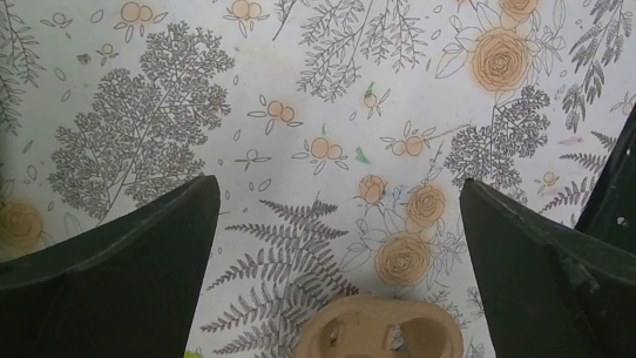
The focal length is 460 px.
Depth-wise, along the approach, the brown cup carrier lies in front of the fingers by 0.5 cm.
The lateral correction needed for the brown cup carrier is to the right.
